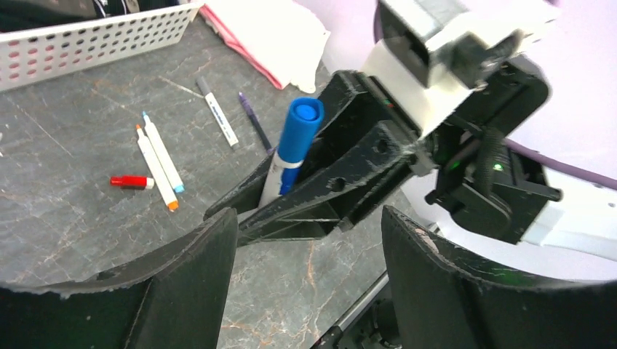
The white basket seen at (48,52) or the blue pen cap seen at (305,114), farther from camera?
white basket
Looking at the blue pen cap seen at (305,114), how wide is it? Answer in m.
0.015
